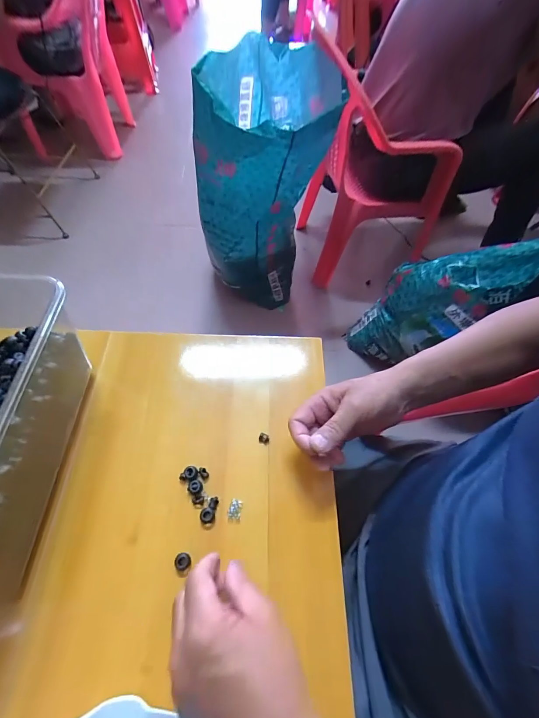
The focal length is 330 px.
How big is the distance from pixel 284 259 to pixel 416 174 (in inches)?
18.23

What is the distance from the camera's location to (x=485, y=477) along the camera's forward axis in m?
0.287

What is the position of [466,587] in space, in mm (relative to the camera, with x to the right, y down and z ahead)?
(147, 171, 248)

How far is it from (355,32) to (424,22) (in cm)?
82.5

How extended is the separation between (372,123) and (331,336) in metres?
0.577

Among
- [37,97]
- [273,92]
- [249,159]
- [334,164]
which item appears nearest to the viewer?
[249,159]

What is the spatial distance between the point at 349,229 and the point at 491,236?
1.545 ft

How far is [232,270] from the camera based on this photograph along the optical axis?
99.1 cm

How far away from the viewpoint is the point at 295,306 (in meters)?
1.169

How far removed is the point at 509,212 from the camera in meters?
1.050

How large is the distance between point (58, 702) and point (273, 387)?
39.1 centimetres

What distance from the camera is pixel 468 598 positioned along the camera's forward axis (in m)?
0.243

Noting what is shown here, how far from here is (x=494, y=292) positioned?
70.4cm

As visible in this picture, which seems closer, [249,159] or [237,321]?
[249,159]

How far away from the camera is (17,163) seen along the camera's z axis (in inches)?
59.20

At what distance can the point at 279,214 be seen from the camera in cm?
87.6

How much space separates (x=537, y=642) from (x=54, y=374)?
1.393 feet

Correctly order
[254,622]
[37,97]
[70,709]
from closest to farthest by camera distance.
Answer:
[254,622], [70,709], [37,97]

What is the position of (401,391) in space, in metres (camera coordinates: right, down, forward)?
(0.136, 0.033, 0.339)

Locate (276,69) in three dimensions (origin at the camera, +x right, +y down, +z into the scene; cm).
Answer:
(1.6, -68.2, 77.8)

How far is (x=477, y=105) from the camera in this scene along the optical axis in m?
0.799

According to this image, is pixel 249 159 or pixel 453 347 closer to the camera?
pixel 453 347

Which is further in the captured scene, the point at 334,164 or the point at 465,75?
the point at 334,164
